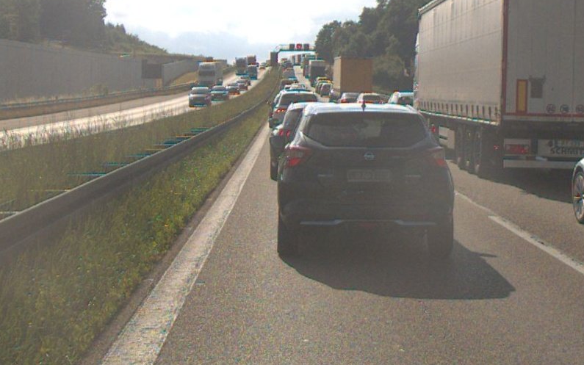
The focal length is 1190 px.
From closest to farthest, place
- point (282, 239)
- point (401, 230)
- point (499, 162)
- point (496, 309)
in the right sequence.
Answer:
point (496, 309)
point (401, 230)
point (282, 239)
point (499, 162)

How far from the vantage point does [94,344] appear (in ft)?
24.9

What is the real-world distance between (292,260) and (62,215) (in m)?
2.53

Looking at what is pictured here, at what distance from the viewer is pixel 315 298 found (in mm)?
9198

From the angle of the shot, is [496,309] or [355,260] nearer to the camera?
[496,309]

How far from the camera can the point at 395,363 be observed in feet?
23.0

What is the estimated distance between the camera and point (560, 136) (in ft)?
80.8

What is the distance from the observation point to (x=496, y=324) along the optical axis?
26.8 feet

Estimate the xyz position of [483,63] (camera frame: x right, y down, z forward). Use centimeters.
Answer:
(377, -223, 2315)

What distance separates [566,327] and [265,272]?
3.17 metres

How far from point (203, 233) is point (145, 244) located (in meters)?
2.08

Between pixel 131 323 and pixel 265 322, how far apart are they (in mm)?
926

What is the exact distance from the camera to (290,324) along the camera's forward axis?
816 cm

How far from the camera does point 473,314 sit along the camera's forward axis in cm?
861

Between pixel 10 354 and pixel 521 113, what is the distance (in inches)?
617

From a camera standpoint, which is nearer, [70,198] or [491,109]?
[70,198]

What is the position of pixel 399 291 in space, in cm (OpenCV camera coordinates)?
(86, 84, 961)

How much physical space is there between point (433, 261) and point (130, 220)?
9.59 feet

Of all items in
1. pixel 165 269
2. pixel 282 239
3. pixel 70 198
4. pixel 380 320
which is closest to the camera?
pixel 380 320

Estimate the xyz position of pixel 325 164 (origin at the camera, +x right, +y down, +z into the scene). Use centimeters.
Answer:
(31, -16, 1116)

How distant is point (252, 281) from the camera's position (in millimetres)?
9988

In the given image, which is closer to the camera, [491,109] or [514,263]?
[514,263]

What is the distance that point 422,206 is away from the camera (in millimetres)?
11115
